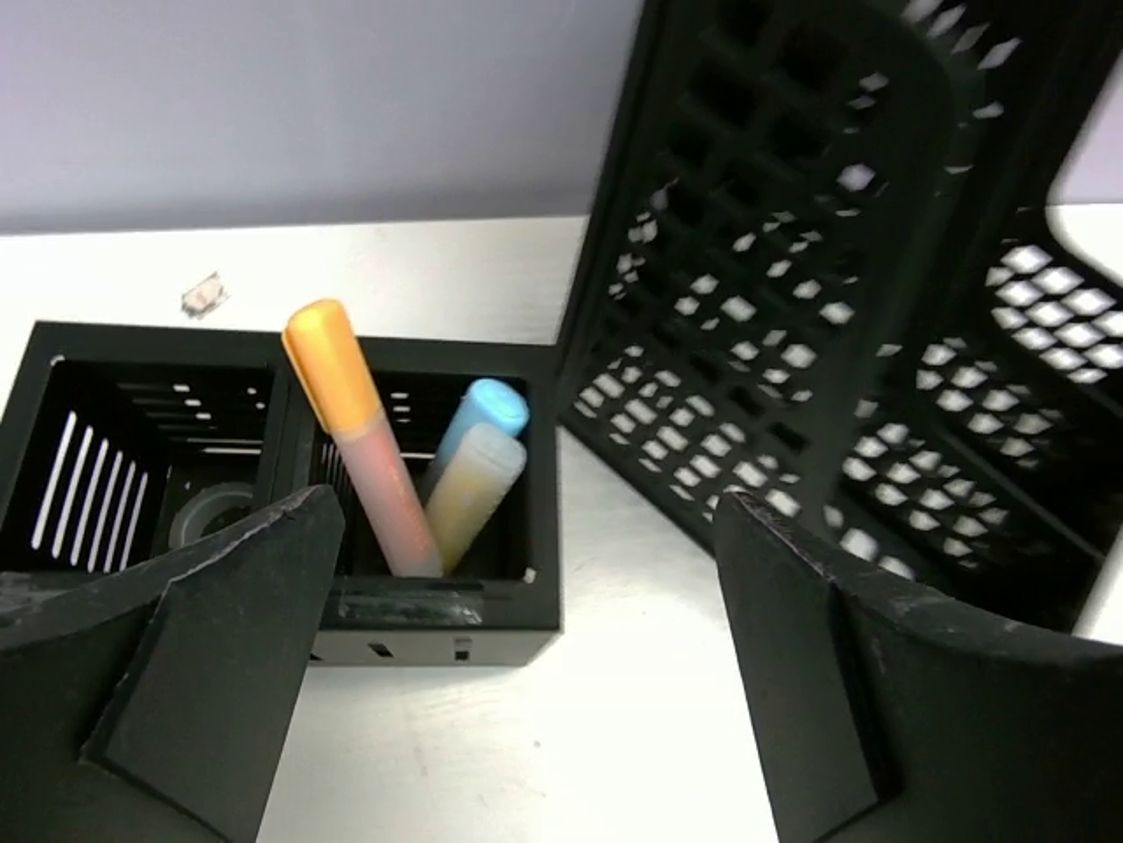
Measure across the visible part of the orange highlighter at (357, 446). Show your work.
Physical span ≈ 1.9 cm
Opposite edges: (339, 454), (391, 433)
Span in pixels = √((391 - 339)² + (454 - 433)²) = 56 px
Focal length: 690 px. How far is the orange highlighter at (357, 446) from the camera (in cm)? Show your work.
Distance from the camera = focal length · physical span / span in pixels = 690 · 1.9 / 56 = 23.4 cm
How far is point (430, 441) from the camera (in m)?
0.314
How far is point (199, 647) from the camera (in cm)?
9.3
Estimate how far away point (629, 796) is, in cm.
32.1
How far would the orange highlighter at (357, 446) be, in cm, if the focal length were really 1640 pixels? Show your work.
Distance from the camera = focal length · physical span / span in pixels = 1640 · 1.9 / 56 = 55.6 cm
